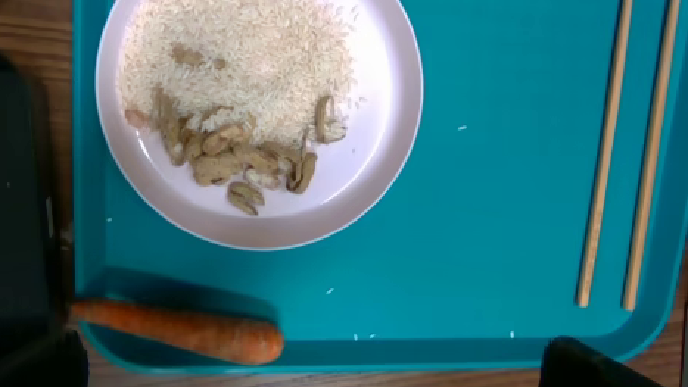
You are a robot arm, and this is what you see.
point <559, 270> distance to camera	35 cm
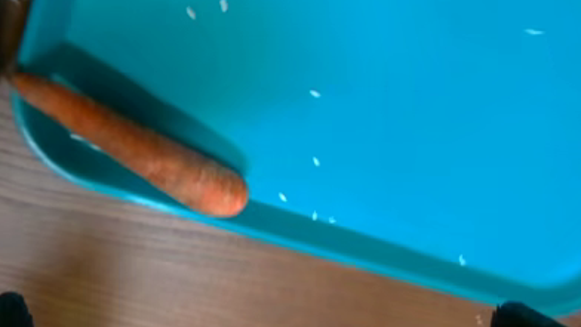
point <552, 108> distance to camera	29 cm
